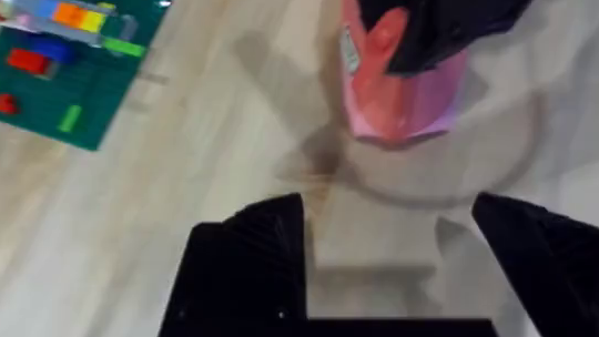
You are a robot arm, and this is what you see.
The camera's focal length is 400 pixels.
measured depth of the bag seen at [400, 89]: 24.6 centimetres.
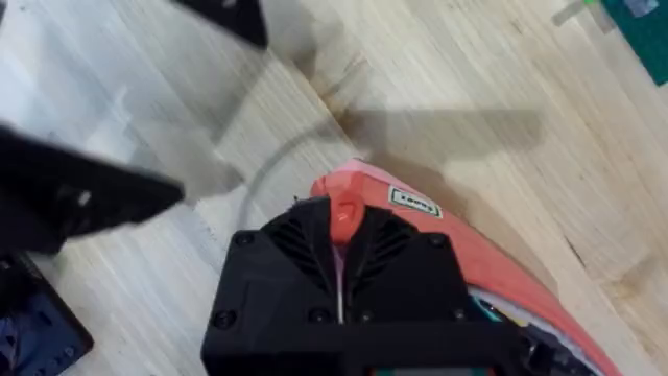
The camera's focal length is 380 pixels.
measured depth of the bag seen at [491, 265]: 20.7 centimetres.
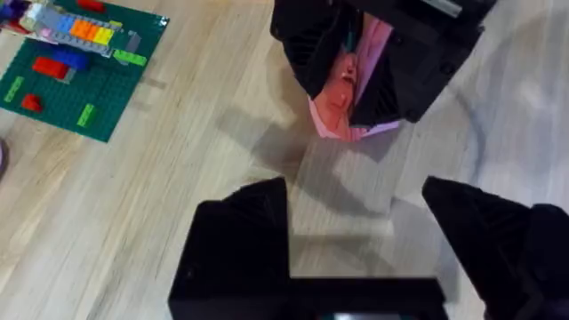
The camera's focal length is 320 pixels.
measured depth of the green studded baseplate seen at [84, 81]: 35.7 centimetres.
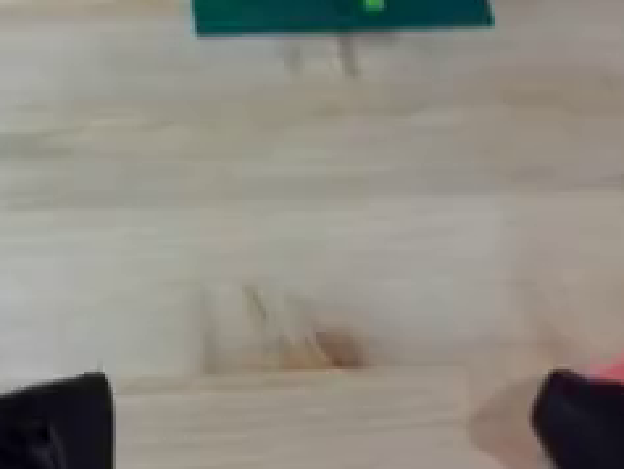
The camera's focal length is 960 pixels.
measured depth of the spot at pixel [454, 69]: 53.7 centimetres.
